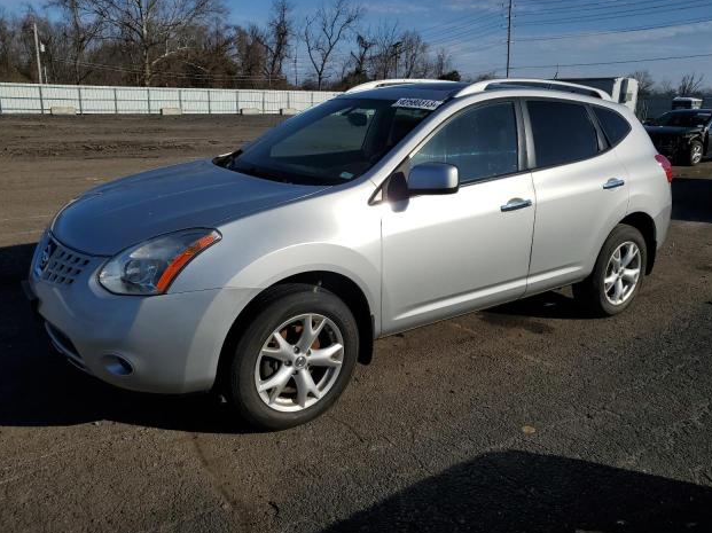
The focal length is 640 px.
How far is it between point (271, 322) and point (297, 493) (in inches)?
31.9

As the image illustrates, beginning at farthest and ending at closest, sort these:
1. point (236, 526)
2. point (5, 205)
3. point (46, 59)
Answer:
point (46, 59) → point (5, 205) → point (236, 526)

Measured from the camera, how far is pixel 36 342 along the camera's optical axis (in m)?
4.38

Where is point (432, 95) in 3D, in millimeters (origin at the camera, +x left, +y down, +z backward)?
(-509, -1133, -4244)

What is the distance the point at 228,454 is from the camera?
3.19 m

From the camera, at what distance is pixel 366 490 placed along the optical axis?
293 cm

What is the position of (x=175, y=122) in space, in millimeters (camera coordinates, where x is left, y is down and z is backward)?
(10201, -8187, -36355)

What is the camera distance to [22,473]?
2.98m

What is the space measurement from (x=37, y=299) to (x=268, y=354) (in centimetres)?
125

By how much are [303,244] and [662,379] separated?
8.48ft

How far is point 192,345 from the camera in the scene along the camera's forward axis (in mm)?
3014

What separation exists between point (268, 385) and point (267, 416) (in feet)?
0.55

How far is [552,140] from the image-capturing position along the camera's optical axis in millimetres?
4555

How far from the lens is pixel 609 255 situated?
4945 millimetres

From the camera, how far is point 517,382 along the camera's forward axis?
4.11m

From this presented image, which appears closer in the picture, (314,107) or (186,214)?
(186,214)

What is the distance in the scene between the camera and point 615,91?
20.5 meters

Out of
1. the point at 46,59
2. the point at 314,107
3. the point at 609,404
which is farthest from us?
the point at 46,59

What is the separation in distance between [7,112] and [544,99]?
43.8m

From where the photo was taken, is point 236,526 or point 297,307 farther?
point 297,307

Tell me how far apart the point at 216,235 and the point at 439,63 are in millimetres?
80435

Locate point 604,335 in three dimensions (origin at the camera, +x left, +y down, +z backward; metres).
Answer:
(-1.91, 0.53, -4.92)

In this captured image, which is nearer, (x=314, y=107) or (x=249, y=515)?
(x=249, y=515)
